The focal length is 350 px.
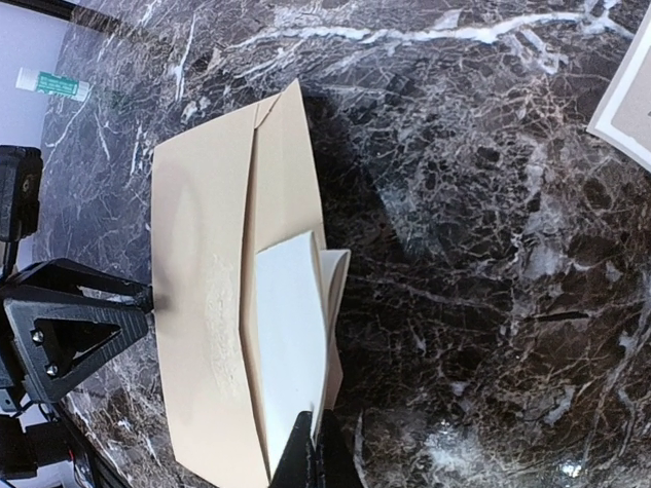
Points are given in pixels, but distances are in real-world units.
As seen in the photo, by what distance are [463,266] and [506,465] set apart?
7.6cm

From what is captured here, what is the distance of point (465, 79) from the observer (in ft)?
0.364

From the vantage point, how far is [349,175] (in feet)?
0.448

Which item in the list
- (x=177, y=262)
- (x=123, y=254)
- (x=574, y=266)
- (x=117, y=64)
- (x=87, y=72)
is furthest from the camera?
(x=87, y=72)

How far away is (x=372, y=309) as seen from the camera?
0.130 m

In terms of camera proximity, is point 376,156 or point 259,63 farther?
point 259,63

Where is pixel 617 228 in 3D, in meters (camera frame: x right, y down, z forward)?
(0.091, -0.005, 0.084)

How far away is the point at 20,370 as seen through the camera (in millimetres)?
136

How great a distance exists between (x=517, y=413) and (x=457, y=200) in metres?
0.077

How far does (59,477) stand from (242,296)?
76.1 centimetres

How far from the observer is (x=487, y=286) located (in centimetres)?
10.8

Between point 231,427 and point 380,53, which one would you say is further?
point 231,427

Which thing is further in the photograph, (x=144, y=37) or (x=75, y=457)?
(x=75, y=457)

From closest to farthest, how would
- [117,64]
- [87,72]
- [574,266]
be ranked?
[574,266] < [117,64] < [87,72]

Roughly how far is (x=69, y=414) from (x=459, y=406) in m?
0.503

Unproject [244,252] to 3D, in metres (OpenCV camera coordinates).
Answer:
(-0.038, 0.004, 0.161)

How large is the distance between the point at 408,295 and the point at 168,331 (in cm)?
15.1

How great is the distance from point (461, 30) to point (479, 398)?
134mm

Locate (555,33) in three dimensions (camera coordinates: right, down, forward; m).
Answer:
(0.082, -0.074, 0.091)

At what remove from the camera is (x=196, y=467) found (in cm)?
18.9

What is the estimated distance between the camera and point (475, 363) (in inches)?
4.27

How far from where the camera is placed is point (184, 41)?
207 millimetres

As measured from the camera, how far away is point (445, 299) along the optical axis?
4.54 inches
